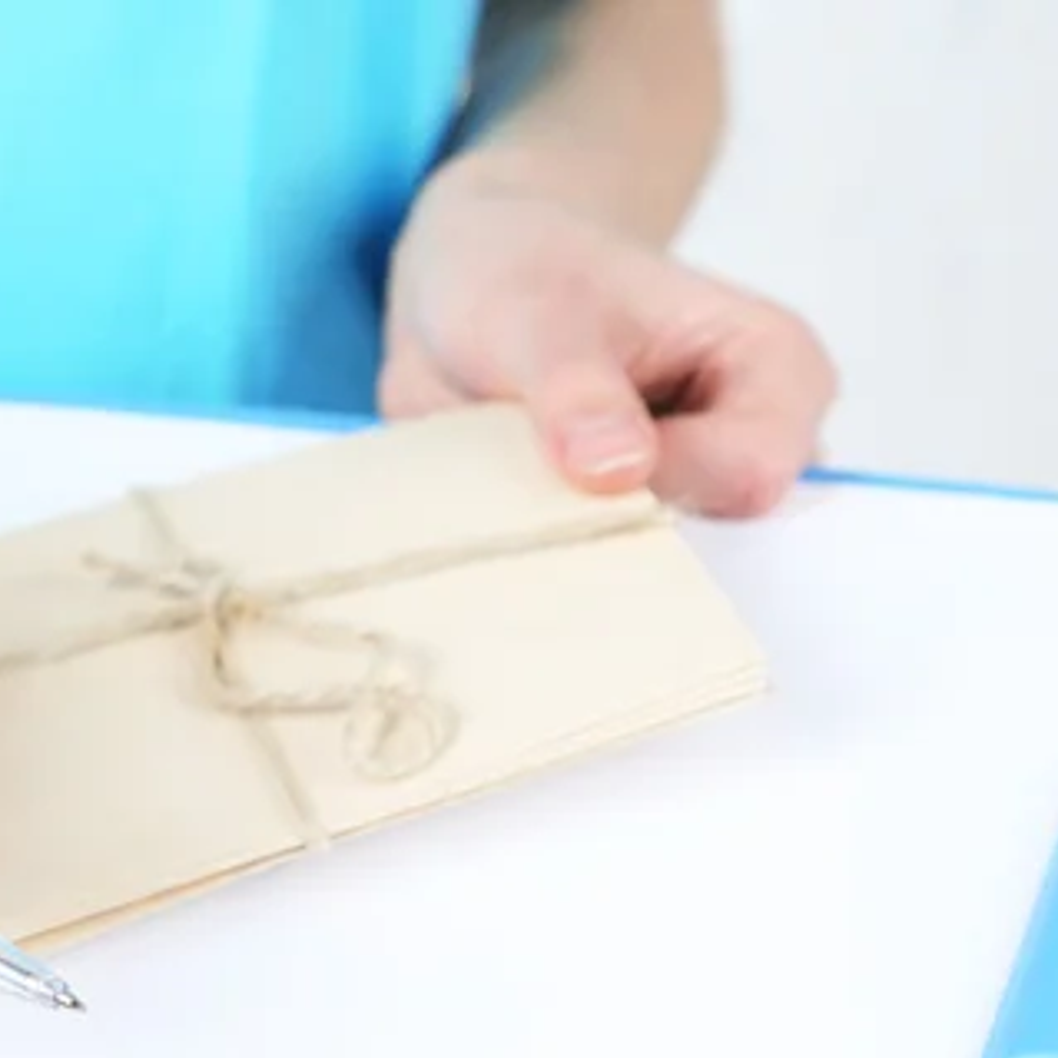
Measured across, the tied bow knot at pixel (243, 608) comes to 3 centimetres.
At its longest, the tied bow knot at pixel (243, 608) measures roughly 7 centimetres.
